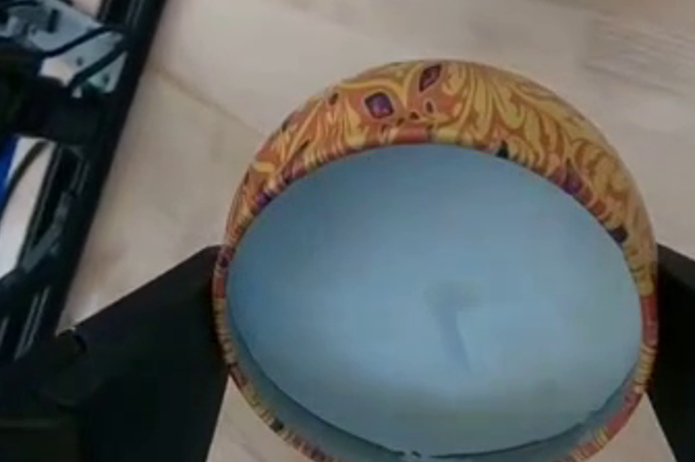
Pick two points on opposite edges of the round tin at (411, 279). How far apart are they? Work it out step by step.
Actual size ≈ 5.8 cm
Edge pixels: (214, 279), (656, 279)
Size in pixels = 656 - 214 = 442 px
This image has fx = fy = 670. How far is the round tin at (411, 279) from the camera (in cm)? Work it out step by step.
Distance from the camera = focal length · actual size / size in pixels = 670 · 5.8 / 442 = 8.8 cm
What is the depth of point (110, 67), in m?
0.588
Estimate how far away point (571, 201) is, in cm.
8.1
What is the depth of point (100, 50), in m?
0.591
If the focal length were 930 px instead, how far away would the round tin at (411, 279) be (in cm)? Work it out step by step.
Distance from the camera = focal length · actual size / size in pixels = 930 · 5.8 / 442 = 12.2 cm
